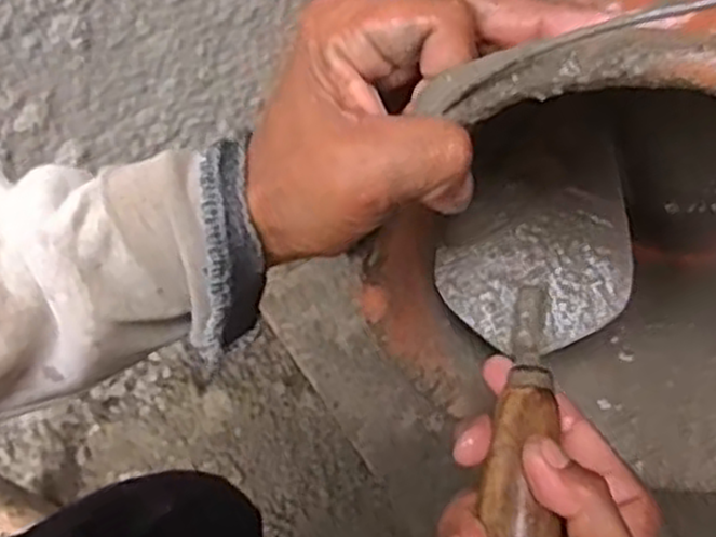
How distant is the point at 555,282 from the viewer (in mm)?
401

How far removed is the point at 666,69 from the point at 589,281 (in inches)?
6.42

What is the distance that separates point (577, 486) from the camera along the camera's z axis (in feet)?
1.028

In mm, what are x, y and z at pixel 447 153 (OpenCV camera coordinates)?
(29, -36, 279)

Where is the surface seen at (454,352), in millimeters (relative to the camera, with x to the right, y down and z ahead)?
(49, 43, 428)

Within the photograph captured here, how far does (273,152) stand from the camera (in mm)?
304

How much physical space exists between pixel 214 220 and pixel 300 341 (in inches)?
49.53

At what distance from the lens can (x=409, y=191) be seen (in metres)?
0.281

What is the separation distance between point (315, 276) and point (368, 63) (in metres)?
1.294

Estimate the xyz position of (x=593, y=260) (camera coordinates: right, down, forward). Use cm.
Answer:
(11.2, -0.3, 40.3)

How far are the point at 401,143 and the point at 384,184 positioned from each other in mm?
16

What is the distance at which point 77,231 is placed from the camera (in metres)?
0.318

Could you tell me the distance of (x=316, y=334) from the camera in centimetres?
156.1

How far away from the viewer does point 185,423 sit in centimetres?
144.9

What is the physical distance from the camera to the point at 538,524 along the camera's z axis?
1.050ft

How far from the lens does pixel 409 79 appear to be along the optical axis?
30.6cm

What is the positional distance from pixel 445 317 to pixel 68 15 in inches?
26.02
